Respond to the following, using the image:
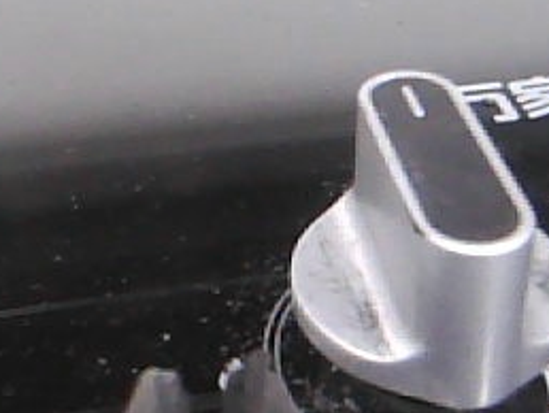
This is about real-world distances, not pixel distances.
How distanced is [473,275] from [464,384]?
0.019 m

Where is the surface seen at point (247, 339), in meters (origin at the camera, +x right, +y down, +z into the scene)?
(-0.004, 0.021, 0.170)

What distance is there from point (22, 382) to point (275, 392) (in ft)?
0.231

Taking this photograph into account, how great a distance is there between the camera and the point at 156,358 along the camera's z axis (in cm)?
16.7

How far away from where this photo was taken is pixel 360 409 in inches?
6.25

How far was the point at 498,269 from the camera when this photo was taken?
0.134 m

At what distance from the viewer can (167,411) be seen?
10.1 centimetres

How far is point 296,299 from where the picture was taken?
15.8cm

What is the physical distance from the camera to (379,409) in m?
0.159

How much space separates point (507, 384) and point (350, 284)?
1.01 inches

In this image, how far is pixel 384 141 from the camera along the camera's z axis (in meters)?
0.149

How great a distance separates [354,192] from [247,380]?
5.9 centimetres

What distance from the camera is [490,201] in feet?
0.455

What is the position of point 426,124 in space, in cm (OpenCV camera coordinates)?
(2.2, -1.2, 15.2)

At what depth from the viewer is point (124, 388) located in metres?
0.162

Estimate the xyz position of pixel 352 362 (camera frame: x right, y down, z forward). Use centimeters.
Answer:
(1.1, 2.2, 14.9)
